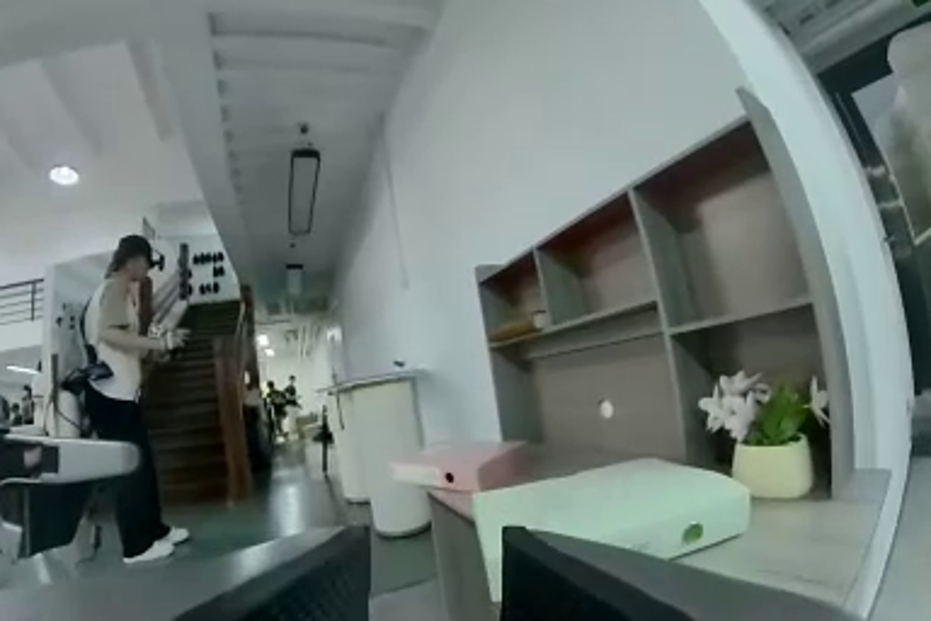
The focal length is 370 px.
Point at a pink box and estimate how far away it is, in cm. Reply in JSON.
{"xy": [461, 466], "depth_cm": 78.7}
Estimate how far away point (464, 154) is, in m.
1.404
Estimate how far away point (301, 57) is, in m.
1.692
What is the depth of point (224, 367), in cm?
256.9
